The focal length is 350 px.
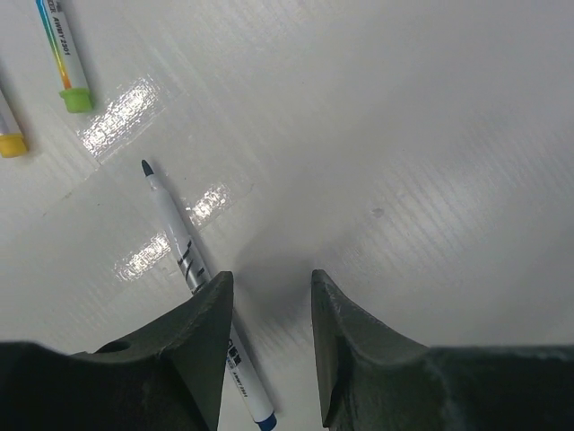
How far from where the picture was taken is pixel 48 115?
0.144 m

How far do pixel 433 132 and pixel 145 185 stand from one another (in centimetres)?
12.4

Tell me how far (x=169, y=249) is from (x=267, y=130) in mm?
68

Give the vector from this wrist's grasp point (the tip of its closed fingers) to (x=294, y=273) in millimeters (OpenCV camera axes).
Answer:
(10, 0, 9)

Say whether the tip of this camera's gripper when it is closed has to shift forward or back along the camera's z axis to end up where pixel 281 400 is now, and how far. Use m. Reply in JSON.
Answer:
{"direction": "forward", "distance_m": 0.022}

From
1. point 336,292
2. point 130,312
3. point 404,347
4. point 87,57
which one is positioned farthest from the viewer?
point 130,312

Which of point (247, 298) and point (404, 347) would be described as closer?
point (404, 347)

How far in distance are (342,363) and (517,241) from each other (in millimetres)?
123

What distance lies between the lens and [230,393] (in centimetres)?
16.9

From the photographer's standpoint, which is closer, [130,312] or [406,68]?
[406,68]

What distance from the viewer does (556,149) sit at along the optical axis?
14.5cm

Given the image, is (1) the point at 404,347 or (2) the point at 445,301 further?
(2) the point at 445,301

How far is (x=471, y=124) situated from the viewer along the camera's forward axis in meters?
0.144

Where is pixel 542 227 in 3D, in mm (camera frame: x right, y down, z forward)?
(110, 4, 152)

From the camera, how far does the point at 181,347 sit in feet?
0.238

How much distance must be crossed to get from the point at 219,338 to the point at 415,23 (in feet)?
0.452

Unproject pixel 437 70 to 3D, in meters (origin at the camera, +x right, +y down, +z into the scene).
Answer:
(0.059, -0.060, 0.140)

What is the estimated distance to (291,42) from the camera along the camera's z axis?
0.138 metres

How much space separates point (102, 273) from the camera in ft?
0.516

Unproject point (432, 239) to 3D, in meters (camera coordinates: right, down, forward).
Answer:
(0.062, 0.009, 0.153)

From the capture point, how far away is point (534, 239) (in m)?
0.153

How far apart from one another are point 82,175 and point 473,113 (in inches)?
6.58

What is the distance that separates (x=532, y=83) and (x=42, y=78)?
20.0 cm

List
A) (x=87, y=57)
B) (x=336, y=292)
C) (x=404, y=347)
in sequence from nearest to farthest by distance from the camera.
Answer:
(x=404, y=347) < (x=336, y=292) < (x=87, y=57)

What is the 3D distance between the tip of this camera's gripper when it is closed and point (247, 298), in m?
0.020

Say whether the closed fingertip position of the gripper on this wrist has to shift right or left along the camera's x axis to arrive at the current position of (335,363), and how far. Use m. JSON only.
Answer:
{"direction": "right", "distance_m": 0.018}

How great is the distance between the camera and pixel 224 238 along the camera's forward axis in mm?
154
